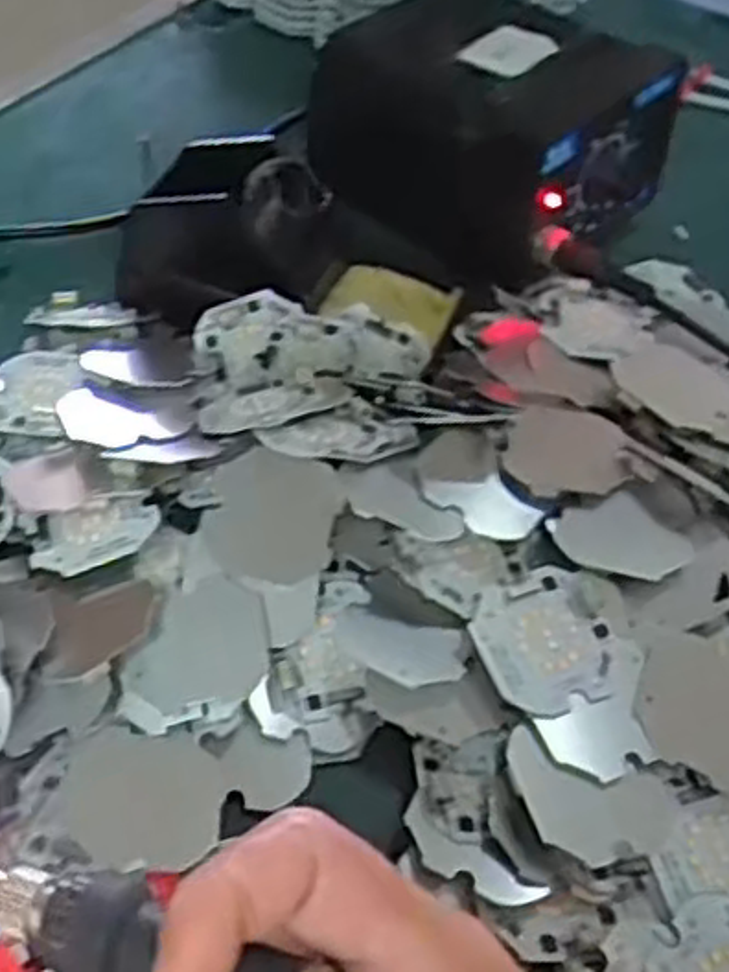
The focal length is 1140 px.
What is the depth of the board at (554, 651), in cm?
38.1
